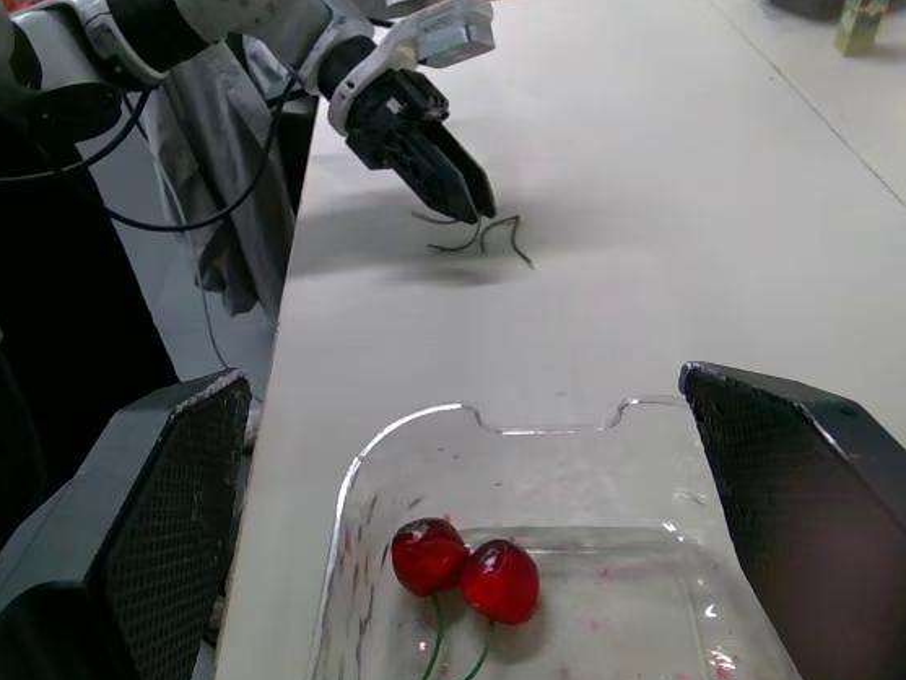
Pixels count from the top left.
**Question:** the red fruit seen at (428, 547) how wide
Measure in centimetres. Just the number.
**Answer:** 3.0

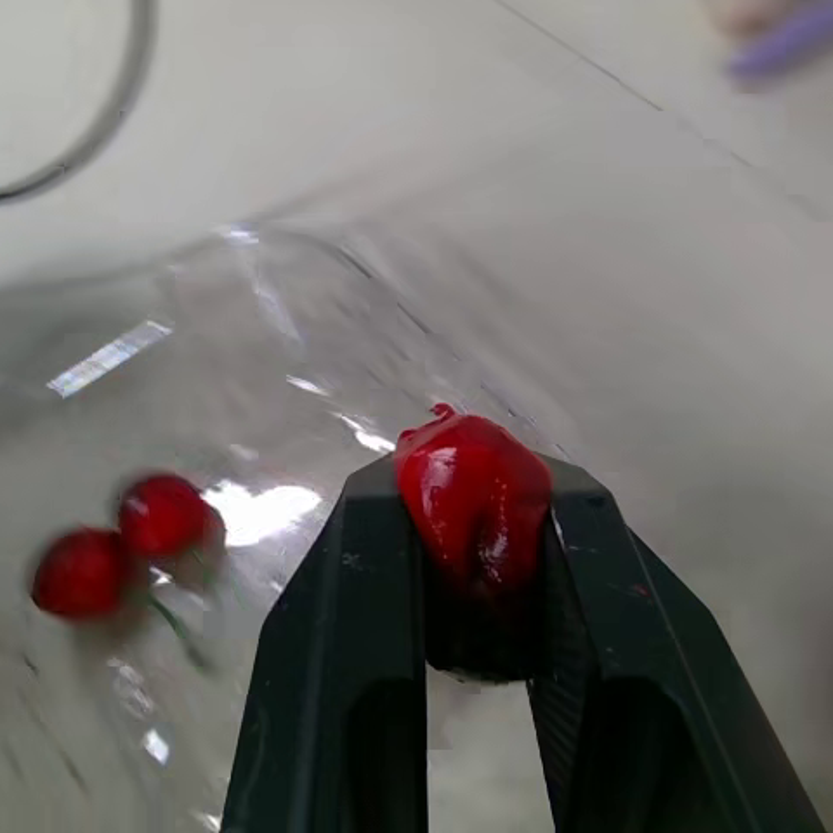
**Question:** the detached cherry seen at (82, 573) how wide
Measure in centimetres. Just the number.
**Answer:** 2.7

